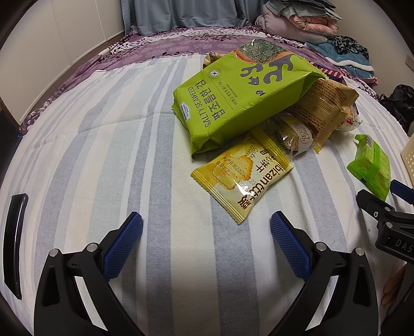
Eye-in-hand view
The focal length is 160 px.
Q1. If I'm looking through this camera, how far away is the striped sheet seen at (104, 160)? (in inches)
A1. 5.6 inches, roughly.

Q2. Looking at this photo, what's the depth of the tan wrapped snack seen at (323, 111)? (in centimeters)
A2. Depth: 11.4 centimeters.

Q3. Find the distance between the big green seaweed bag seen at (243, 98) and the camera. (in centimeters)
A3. Somewhere near 10.7 centimeters.

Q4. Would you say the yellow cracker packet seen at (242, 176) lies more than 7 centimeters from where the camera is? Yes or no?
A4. yes

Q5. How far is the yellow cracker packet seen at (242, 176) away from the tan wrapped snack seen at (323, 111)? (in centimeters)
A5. They're about 10.5 centimeters apart.

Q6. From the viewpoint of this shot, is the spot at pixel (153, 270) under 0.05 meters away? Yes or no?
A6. no

